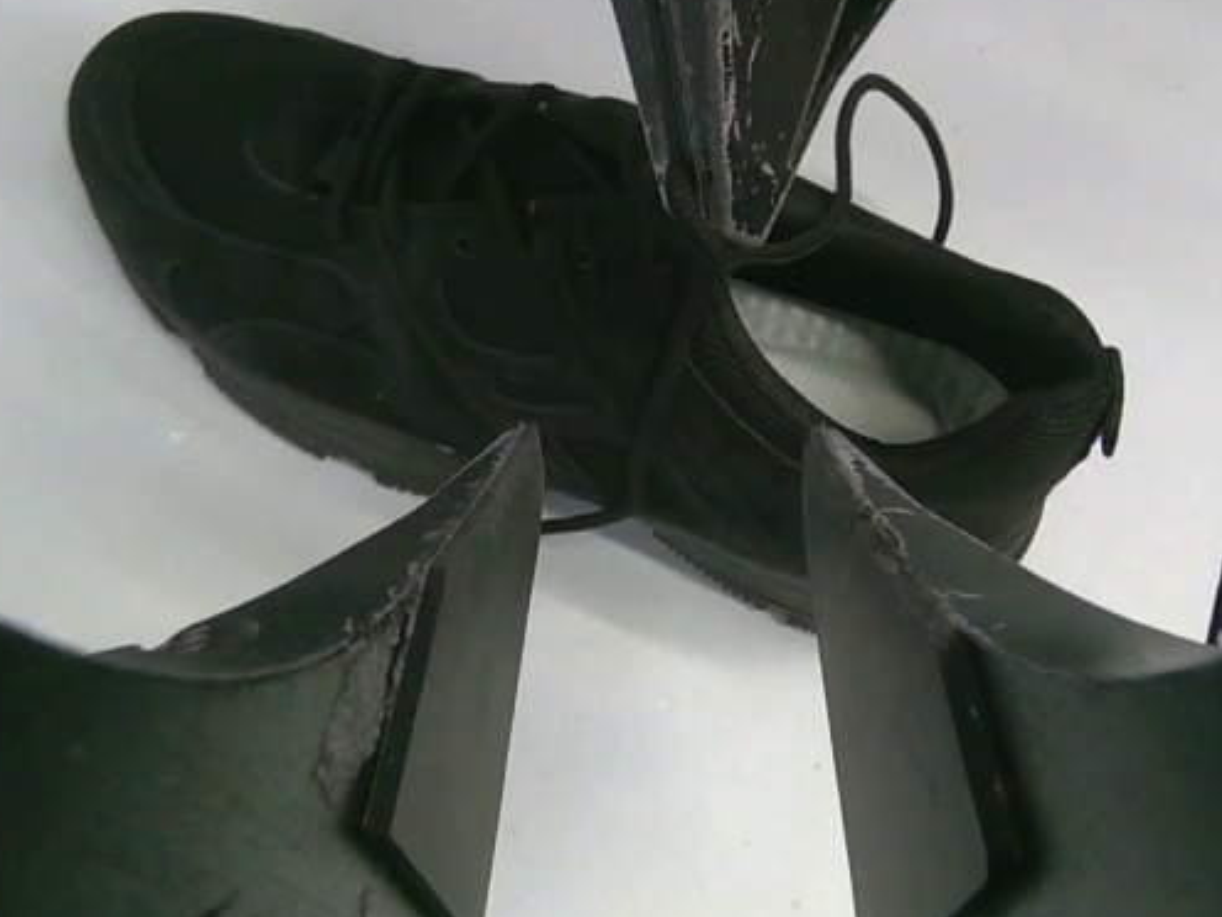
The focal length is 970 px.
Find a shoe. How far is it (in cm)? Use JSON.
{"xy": [412, 262], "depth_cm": 22.0}
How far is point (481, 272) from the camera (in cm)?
21.5
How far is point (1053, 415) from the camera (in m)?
0.189
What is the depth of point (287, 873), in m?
0.062
